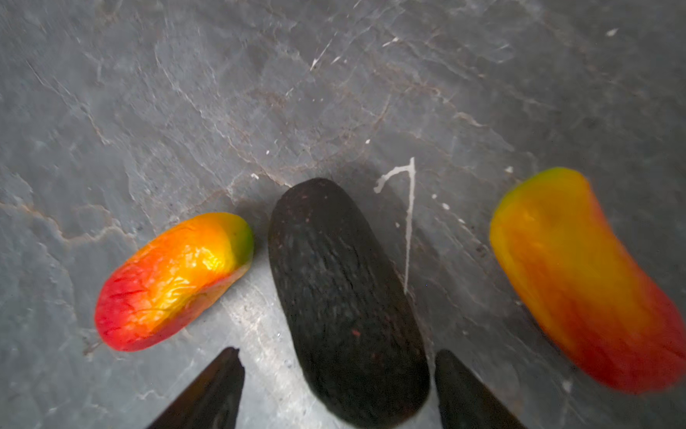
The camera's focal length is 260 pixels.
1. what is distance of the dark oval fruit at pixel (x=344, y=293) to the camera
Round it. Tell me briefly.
Maybe 8cm.
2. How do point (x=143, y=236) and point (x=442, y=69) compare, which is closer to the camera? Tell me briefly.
That would be point (x=442, y=69).
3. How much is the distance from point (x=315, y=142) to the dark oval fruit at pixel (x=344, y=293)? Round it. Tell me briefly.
Roughly 8cm in a straight line.
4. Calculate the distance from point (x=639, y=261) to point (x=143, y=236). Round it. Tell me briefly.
Around 25cm, point to point.
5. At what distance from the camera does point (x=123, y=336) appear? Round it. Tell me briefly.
The depth is 11cm.
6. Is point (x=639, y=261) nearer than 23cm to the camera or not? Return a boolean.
True
